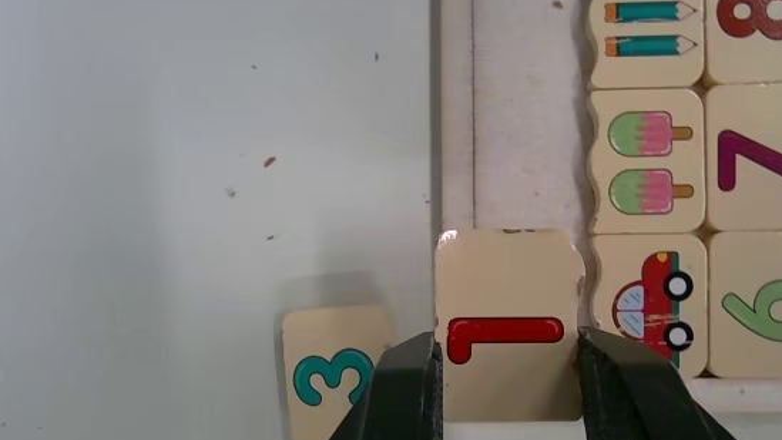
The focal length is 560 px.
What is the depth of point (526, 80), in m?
0.14
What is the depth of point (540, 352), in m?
0.10
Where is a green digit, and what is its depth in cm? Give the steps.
Location: (758, 319)
Edges: (767, 284), (767, 338)
Size in pixels = 338 - 284 = 54 px
Actual size ≈ 1.3 cm
Depth = focal length × actual size / size in pixels = 560 × 1.3 / 54 = 13.5 cm
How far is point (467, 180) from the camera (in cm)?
14.1
